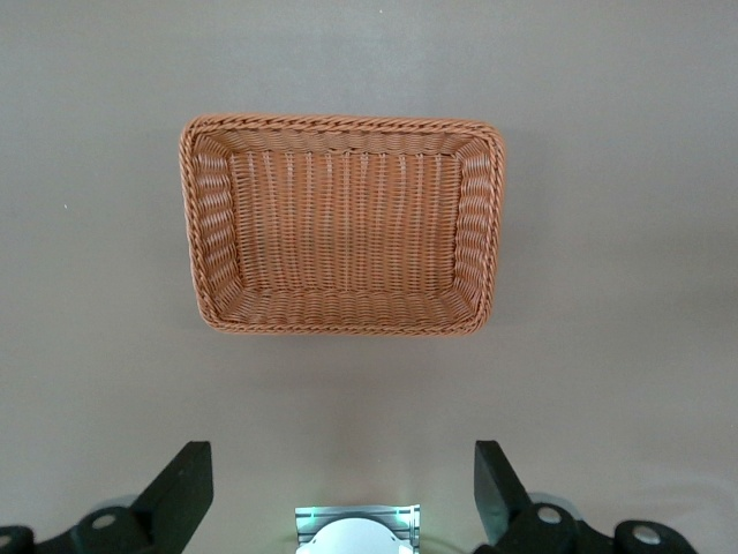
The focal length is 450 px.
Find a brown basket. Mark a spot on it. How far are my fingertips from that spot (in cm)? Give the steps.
Where the fingertips would meet: pixel (344, 451), depth ≈ 16.4 cm
Brown basket: pixel (334, 224), depth ≈ 54.6 cm
Forward = object depth - fingertip depth = 54.6 - 16.4 = 38.2 cm
Right of the fingertips ≈ -3.6 cm
Down from the fingertips ≈ -13.2 cm
Total distance = √(forward² + right² + down²) = √(38.2² + (-3.6)² + (-13.2)²) = 40.6 cm
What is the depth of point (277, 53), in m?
0.49
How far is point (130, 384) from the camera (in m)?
0.61
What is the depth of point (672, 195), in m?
0.55
